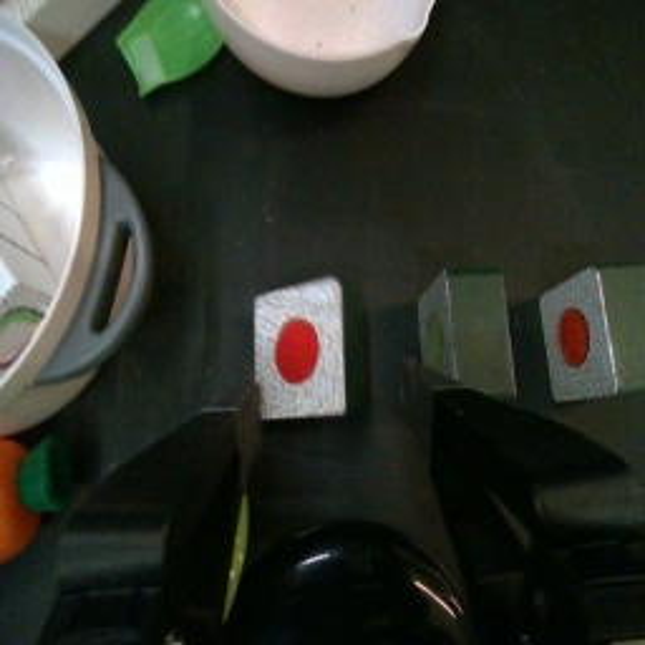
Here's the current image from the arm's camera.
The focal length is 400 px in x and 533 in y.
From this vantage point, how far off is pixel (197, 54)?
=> 191 millimetres
